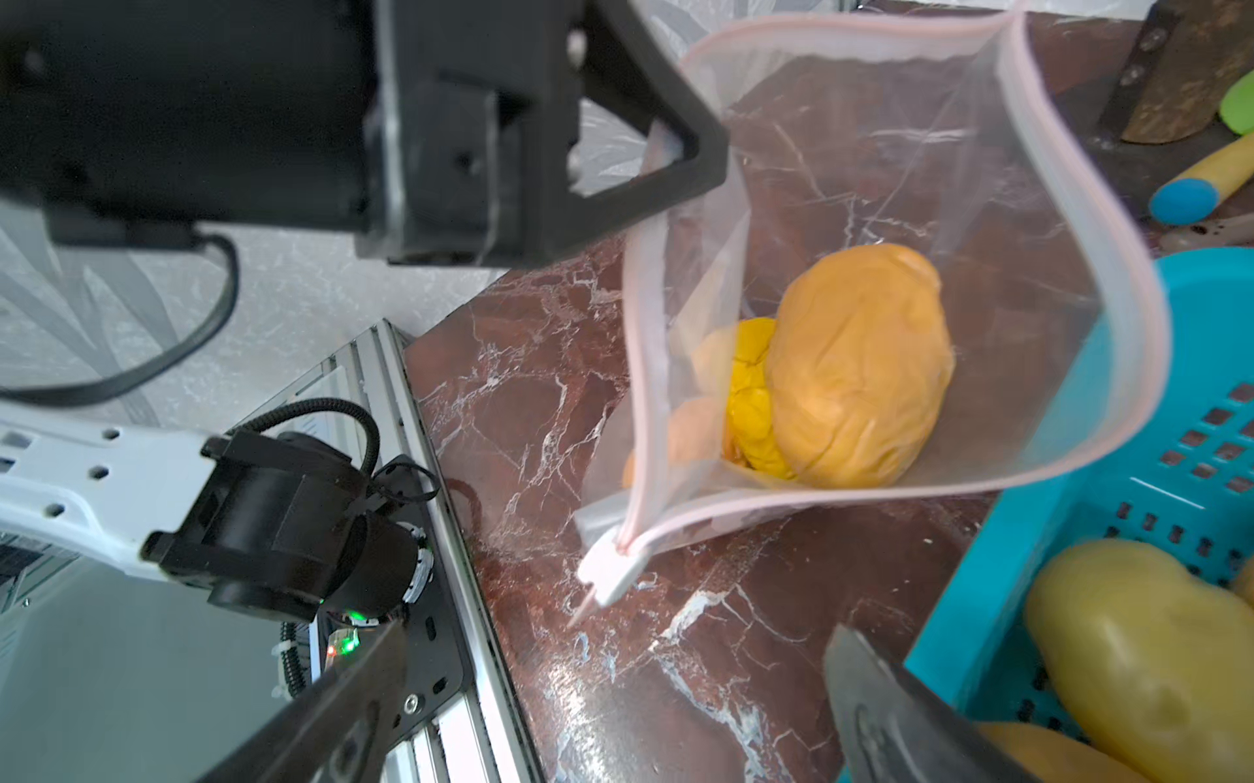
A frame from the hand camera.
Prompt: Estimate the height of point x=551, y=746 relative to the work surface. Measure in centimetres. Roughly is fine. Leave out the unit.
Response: 0

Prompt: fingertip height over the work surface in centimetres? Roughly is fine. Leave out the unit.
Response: 18

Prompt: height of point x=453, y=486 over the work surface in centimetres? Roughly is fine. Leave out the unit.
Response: 0

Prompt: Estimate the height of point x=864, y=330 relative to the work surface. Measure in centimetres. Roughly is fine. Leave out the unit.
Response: 14

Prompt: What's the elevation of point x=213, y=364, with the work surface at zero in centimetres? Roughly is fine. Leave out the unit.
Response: 7

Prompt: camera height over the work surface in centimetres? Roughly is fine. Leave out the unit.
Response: 28

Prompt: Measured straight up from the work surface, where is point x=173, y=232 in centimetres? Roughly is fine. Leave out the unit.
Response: 26

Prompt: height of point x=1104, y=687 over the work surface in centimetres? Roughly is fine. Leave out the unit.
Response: 4

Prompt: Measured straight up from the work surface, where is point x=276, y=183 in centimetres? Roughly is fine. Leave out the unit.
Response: 26

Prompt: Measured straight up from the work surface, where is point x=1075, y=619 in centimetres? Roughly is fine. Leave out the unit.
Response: 5

